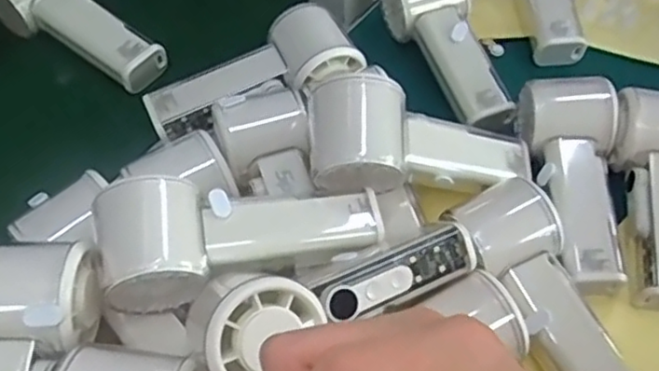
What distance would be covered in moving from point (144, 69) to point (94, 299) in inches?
8.75

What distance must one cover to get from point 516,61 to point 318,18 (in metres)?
0.167

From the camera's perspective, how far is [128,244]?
33.8 centimetres

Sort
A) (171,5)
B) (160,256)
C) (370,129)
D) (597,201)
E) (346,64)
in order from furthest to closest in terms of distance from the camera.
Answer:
(171,5), (346,64), (597,201), (370,129), (160,256)

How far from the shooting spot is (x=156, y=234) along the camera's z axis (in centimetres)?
33.6

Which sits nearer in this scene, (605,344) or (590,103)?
(605,344)

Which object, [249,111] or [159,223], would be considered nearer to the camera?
[159,223]

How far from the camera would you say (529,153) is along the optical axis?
1.427 feet

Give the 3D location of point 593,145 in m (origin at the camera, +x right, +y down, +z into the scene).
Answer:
(0.177, -0.027, 0.426)

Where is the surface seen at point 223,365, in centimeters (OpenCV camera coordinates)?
(-4.7, 8.0, 29.3)

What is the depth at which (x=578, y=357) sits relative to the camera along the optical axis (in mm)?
351

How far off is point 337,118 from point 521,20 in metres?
0.245

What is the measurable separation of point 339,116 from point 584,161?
17.1 centimetres

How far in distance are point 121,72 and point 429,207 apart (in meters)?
0.249

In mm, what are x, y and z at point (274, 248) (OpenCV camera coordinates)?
(-30, 35, 364)

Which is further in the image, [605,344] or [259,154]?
[259,154]

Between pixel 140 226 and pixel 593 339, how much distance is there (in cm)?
25.4

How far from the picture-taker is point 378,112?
37.8 cm

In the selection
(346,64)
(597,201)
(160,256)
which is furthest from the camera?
(346,64)

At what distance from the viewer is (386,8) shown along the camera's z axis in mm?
535

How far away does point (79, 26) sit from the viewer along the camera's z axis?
1.694ft

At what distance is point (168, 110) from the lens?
46.3 centimetres

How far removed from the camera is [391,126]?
0.382 meters
